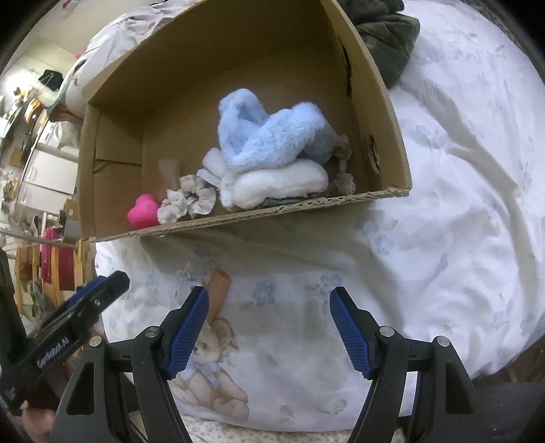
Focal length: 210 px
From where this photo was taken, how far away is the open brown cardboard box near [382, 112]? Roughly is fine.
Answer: Approximately 7 centimeters.
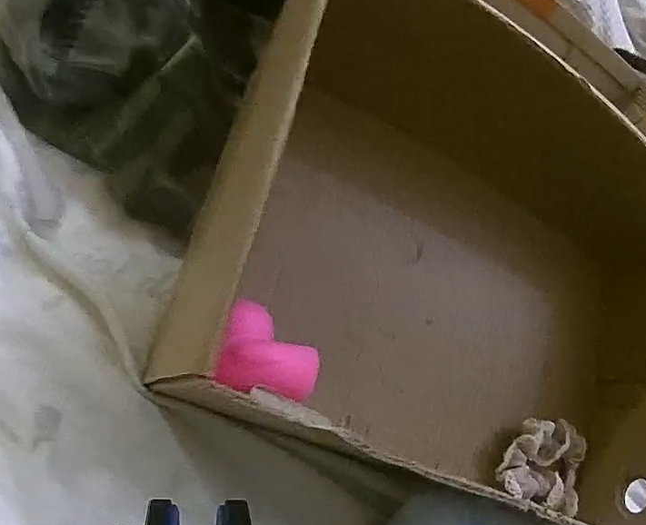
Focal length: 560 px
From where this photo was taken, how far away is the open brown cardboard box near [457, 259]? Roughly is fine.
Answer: Approximately 31 centimeters.
